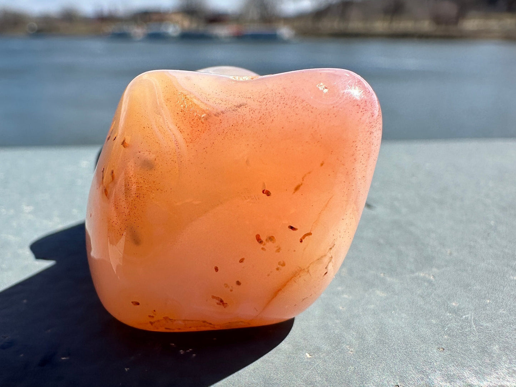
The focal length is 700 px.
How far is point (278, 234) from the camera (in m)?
0.062
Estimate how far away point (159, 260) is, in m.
0.062
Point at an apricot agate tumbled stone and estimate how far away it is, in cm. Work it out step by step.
Location: (228, 194)
Opposite edges: (96, 288), (375, 95)
Size in the image = sqrt((375 - 96)**2 + (288 - 95)**2) = 339 px
Real size ~ 3.0 cm
Distance from the camera = focal length * real size / size in the image = 700 * 3.0 / 339 = 6.2 cm
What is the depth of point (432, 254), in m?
0.083
